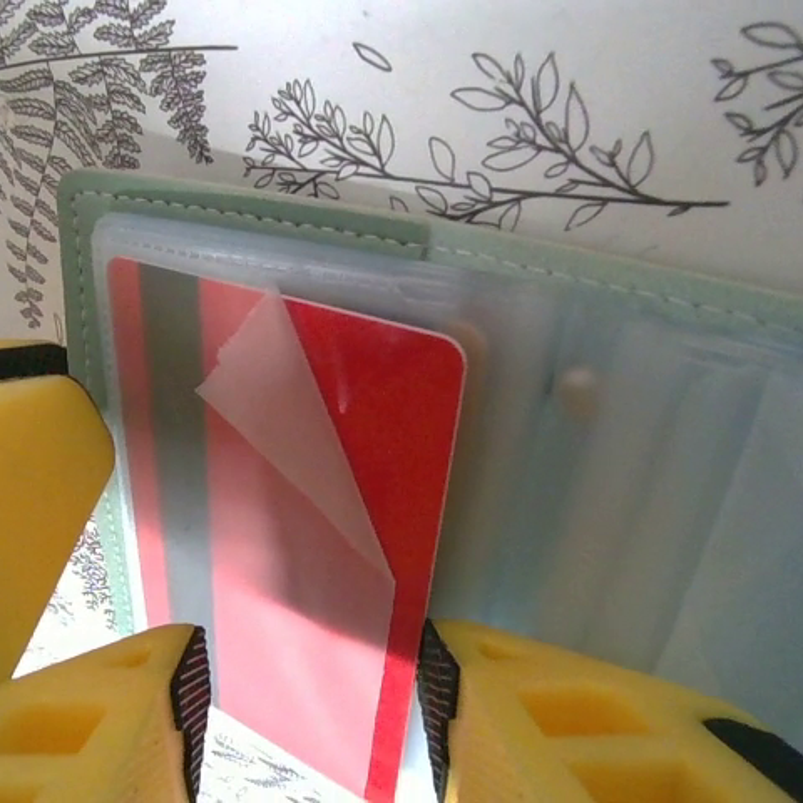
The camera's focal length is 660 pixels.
If the robot kept only the left half of the image, would the part of the holder near [552, 268] still be visible?
A. yes
B. no
B
Relative to the holder near [552, 268], is steering to the right a move away from or toward it?
A. away from
B. toward
B
